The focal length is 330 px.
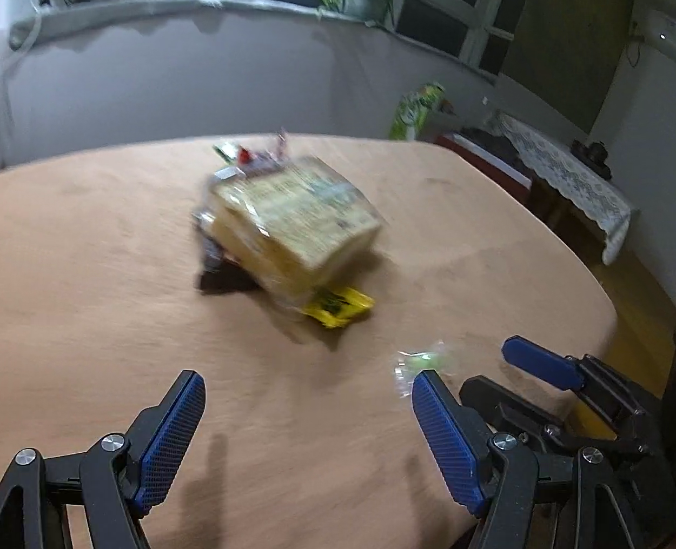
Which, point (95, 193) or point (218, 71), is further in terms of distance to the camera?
point (218, 71)

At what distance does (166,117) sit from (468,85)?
99.5 cm

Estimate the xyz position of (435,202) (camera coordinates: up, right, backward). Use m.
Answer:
(0.080, 0.110, -0.358)

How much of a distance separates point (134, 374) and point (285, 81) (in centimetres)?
78.3

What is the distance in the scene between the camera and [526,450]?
0.068 meters

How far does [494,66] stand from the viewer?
5.758 feet

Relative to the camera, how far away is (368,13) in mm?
672

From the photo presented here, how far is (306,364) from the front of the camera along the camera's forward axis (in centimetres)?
16.7

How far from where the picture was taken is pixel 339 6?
1.935 ft

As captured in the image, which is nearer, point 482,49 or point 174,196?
point 174,196

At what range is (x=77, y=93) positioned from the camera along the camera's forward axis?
1.499 ft

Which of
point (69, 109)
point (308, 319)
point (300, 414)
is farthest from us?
point (69, 109)

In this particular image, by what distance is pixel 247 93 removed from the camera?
687mm

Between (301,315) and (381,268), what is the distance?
80mm

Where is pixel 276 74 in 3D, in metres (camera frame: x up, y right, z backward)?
(0.485, -0.138, -0.689)

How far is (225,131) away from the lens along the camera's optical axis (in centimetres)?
72.4

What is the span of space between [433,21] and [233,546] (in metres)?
2.218

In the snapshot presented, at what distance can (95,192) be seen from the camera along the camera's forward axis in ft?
0.729

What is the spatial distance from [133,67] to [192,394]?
727mm

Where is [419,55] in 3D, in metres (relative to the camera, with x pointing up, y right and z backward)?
(0.666, 0.263, -0.835)

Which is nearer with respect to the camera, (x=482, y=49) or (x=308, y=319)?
(x=308, y=319)

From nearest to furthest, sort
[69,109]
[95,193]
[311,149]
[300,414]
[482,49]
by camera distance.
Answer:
[300,414]
[95,193]
[311,149]
[69,109]
[482,49]

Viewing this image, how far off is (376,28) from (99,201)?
839 millimetres
